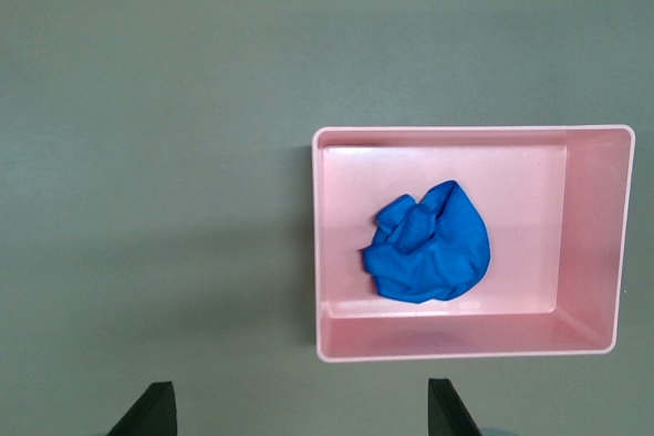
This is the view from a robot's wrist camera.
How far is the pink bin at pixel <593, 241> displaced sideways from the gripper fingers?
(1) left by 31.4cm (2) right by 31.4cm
2
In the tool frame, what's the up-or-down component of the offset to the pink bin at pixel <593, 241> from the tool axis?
Up by 1.1cm.
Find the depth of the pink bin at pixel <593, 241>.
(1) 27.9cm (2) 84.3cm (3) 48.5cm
3
